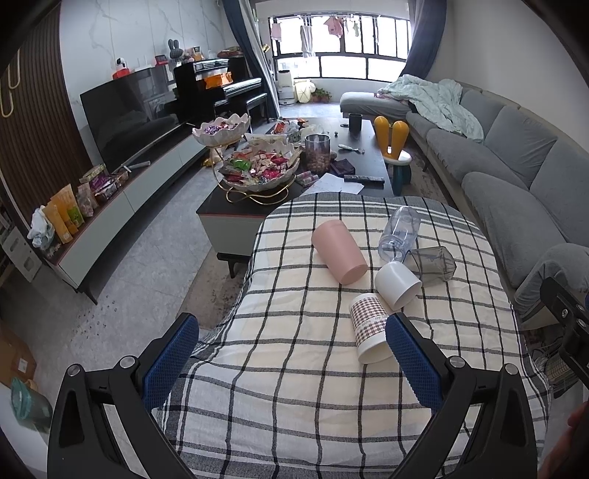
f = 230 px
Which is safer from a crop that removes the bottom part of the photo, the patterned paper cup at (x=369, y=315) or the pink cup at (x=332, y=240)?
Answer:
The pink cup.
Would the test x > width / 2 evaluate to true for the white cup at (x=397, y=285)?
Answer:
Yes.
If the picture were mirrored top-to-bottom, would the pink cup at (x=332, y=240) then sit nearer the bottom edge than the patterned paper cup at (x=369, y=315)?
Answer:
Yes.
